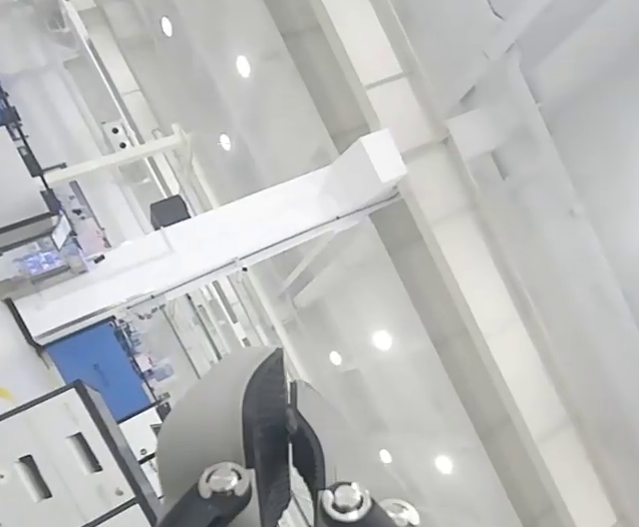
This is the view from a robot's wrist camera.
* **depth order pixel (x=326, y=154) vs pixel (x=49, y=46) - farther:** pixel (x=49, y=46)
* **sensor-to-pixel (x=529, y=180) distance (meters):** 3.1
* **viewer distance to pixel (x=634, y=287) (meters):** 2.8
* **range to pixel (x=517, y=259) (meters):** 3.3
